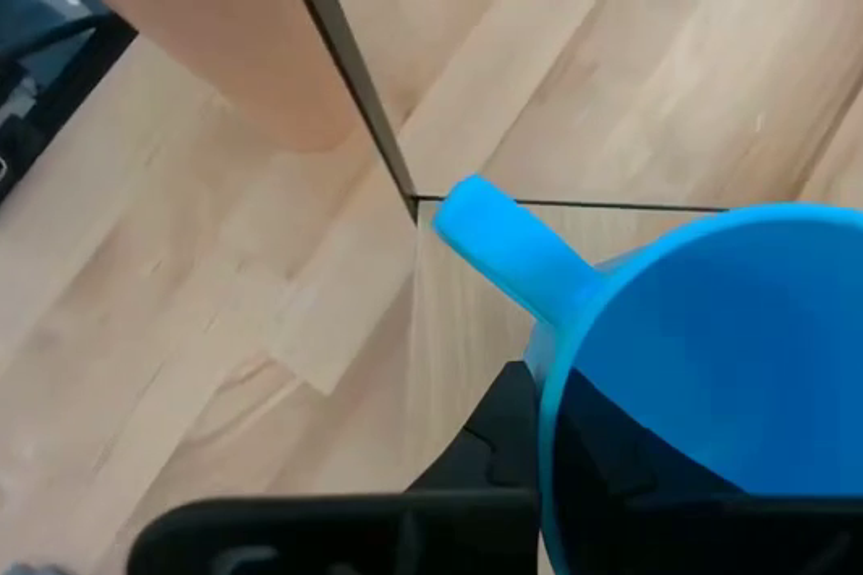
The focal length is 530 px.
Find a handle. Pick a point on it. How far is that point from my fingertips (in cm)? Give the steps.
Where the fingertips would meet: at (550, 386), depth ~ 10.9 cm
Handle: at (494, 234), depth ~ 10.0 cm
Forward = object depth - fingertip depth = 10.0 - 10.9 = -0.9 cm
Right of the fingertips ~ -1.1 cm
Down from the fingertips ~ -3.0 cm
Distance = sqrt(forward**2 + right**2 + down**2) = sqrt((-0.9)**2 + (-1.1)**2 + (-3.0)**2) = 3.3 cm
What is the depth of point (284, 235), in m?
0.253
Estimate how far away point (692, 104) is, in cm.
26.2
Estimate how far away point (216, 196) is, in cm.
25.7
